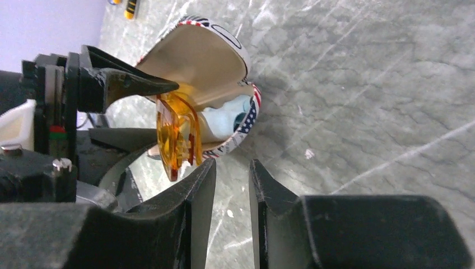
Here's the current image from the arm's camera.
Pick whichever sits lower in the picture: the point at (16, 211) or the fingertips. The point at (16, 211)
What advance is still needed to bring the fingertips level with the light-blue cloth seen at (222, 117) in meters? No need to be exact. About 0.05 m
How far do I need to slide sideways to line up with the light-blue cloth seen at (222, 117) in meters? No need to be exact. Left: 0.01 m
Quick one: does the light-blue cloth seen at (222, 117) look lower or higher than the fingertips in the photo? Higher
